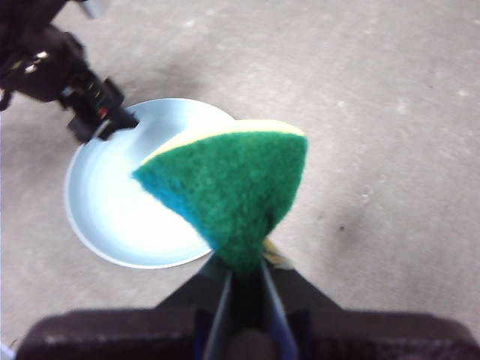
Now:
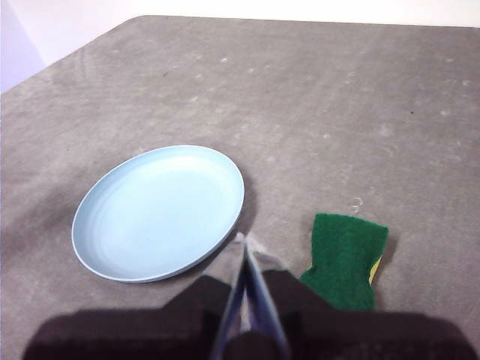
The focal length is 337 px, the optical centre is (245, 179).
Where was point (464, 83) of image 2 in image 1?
out of view
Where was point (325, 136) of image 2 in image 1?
[340, 103]
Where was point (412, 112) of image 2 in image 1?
[431, 87]
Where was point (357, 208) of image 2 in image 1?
[367, 197]
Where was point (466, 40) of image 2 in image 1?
out of view
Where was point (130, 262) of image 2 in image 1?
[136, 238]
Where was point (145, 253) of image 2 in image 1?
[151, 229]
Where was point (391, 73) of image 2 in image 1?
[415, 29]
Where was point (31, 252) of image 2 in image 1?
[17, 212]
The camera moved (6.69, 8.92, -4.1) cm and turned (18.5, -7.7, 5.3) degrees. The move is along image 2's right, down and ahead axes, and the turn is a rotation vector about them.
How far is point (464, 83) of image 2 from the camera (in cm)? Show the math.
Match in image 1: out of view, so can't triangulate
Depth: about 49.8 cm
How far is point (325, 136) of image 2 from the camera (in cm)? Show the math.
Match in image 1: (340, 103)
Lens distortion: small
With the camera's turn undone = (340, 103) rotated by (-18.5, 7.7, -5.3) degrees = (386, 201)
Shift in y = 201 - 136 = 65 px
Pixels from centre = 201 - 179 = 22 px
Depth = (focal length * move down - pixels from centre * move ahead) / shift = (337 * 8.92 - 22 * (-4.1)) / 65 = (3006.04 - (-90.2)) / 65 = 3096.24 / 65 = 47.6 cm
